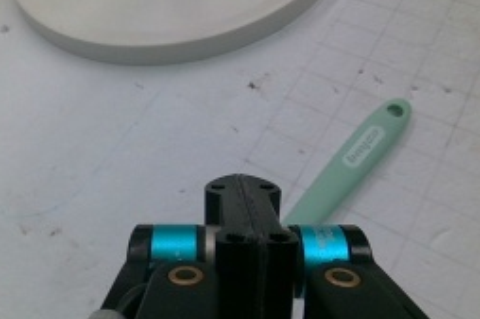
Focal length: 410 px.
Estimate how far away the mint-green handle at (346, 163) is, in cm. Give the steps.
Real size ≈ 1.4 cm
Edges: (336, 154), (363, 178)
Apparent size = √((363 − 336)² + (178 − 154)²) = 36 px
Depth = focal length × real size ÷ apparent size = 410 × 1.4 ÷ 36 = 15.9 cm
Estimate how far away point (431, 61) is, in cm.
19.3
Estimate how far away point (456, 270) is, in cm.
14.8
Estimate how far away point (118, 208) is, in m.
0.17
